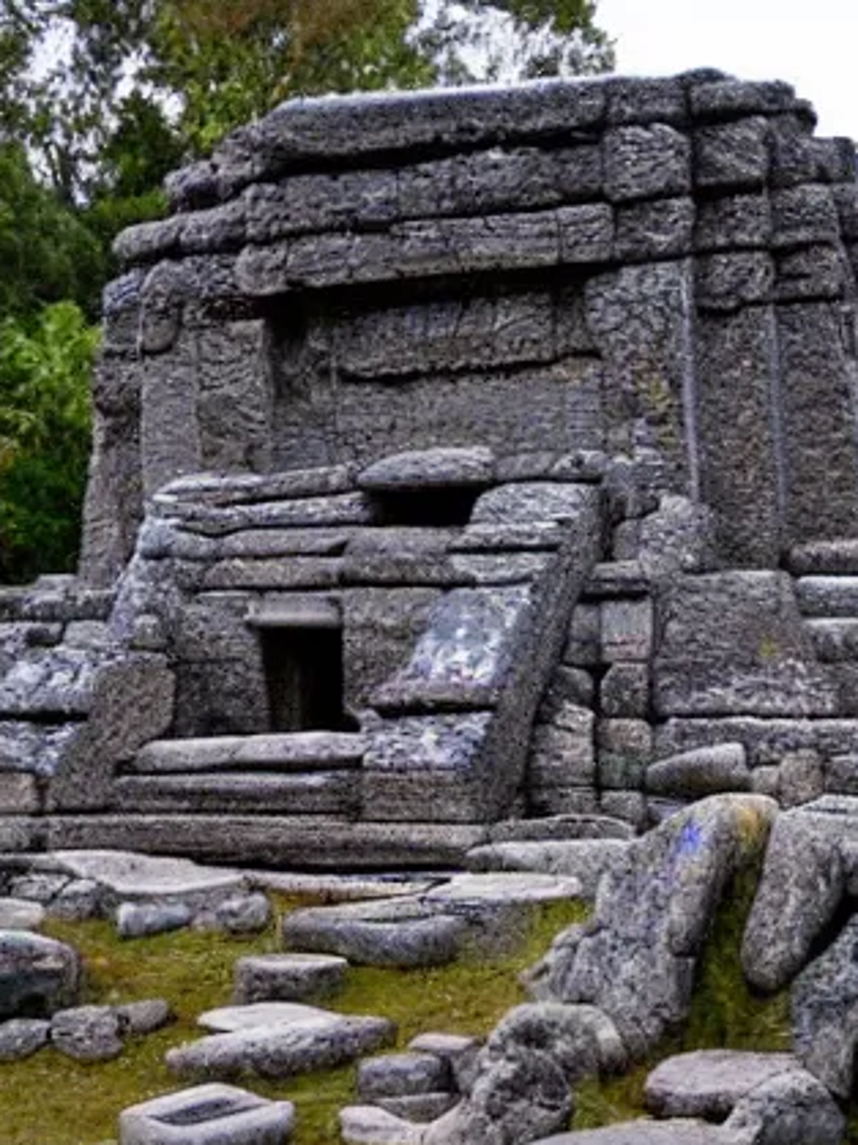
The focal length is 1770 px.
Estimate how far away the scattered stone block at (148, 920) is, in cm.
822.7
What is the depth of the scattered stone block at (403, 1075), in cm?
584.8
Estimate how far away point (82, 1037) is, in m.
6.660
